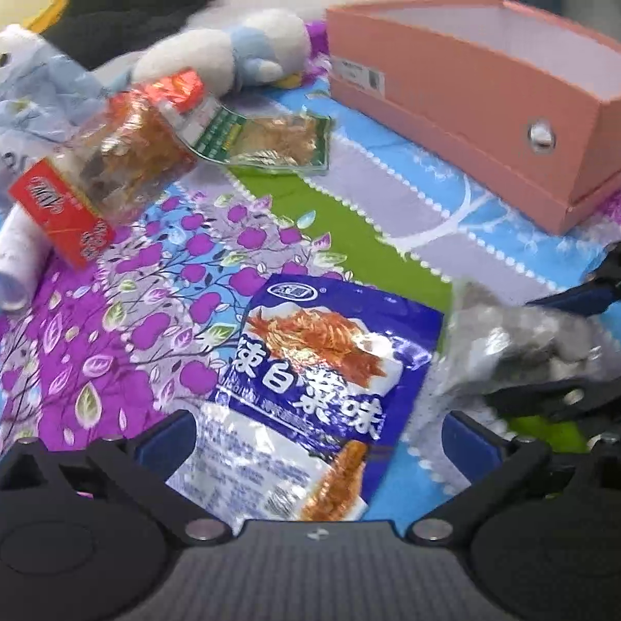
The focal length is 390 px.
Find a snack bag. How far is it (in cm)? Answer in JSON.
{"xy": [299, 430], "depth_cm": 17.7}
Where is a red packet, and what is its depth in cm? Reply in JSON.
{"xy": [78, 232], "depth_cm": 27.1}
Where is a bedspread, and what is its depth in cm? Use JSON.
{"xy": [118, 343], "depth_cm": 22.7}
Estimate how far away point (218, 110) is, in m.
0.350
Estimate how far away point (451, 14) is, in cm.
37.8
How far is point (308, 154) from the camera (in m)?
0.326
